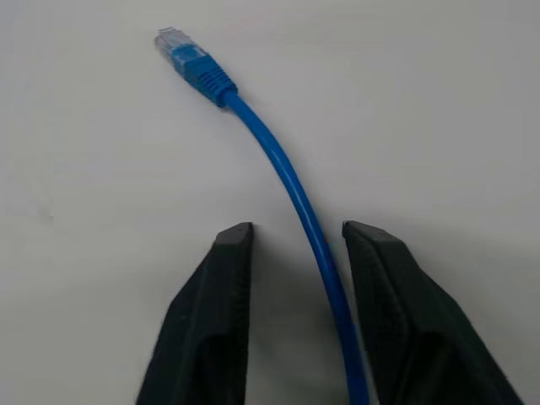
For pixel (337, 252) and pixel (163, 329), how much farther from the camera is the first?
Approximately 3.7 cm.
how far away is pixel (373, 364) from the camera in this shot
Approximately 7.5 cm.
Need depth of pixel (321, 310) from the camera.
Approximately 9.4 cm.
Give me the range from the camera to pixel (265, 145).
Approximately 10.2 cm.
Give the depth of pixel (261, 212) relative to the camera.
Approximately 10.3 cm.
How far into the scene is pixel (332, 341), counting from the camera?
Approximately 9.1 cm.
How distant is pixel (163, 329) from pixel (265, 145)?
Approximately 6.1 cm.
need distance pixel (337, 252) to pixel (261, 212)
Approximately 2.6 cm.
